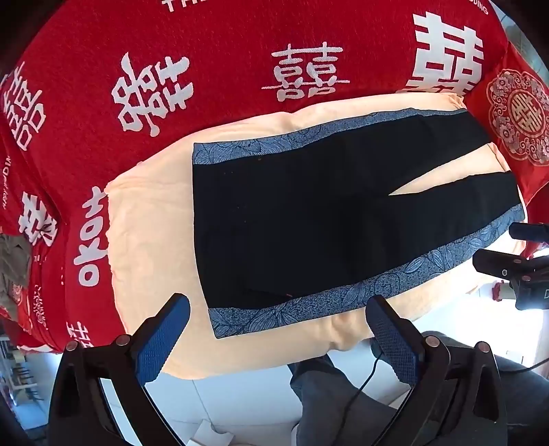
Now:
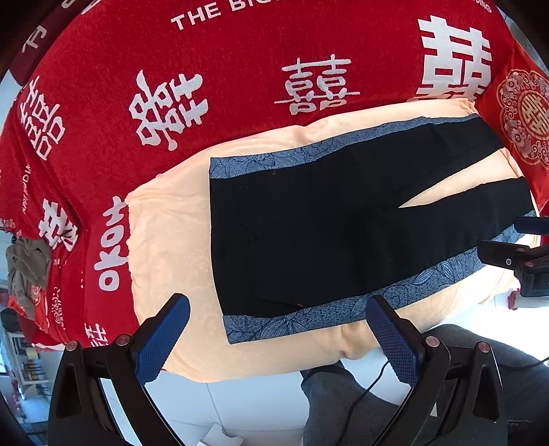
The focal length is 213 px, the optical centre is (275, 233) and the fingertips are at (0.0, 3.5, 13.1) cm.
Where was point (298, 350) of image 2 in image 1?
[287, 343]
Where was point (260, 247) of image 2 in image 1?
[246, 235]
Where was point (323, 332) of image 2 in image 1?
[313, 323]
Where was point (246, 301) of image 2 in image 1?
[233, 293]
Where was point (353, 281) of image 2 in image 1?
[344, 270]
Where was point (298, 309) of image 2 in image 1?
[287, 300]
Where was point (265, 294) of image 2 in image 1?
[252, 285]
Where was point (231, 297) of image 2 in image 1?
[216, 290]
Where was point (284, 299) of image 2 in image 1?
[273, 290]
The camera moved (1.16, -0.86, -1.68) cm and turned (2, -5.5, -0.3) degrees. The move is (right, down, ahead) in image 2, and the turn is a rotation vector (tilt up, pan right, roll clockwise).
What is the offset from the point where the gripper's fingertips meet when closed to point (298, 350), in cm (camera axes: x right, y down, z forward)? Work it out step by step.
Same point in image 1: (287, 343)
Lens distortion: too large to triangulate
Depth ≈ 32.8 cm
Right of the camera ≈ 3.9 cm
Down from the camera ≈ 20.3 cm
From the fingertips = (right, down, depth) - fingertips = (3.9, 20.3, 32.8) - (0.0, 3.5, 13.1) = (3.9, 16.8, 19.7) cm
Between the fingers? no
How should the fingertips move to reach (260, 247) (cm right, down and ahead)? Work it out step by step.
Same point in image 1: (246, 235)
Lens distortion: small
Without the rotation = (246, 235) rotated by (-2, 5.5, 0.3) degrees = (267, 242)
Parallax in x = 267 - 260 = 7 px, too small to triangulate
Depth ≈ 38.1 cm
Right of the camera = (x - centre x) · depth / focal length = (260 - 275) · 38.1 / 213 = -2.7 cm
Down from the camera = (y - centre y) · depth / focal length = (247 - 233) · 38.1 / 213 = 2.5 cm
From the fingertips = (right, down, depth) - fingertips = (-2.7, 2.5, 38.1) - (0.0, 3.5, 13.1) = (-2.7, -1.0, 25.0) cm
Between the fingers? no
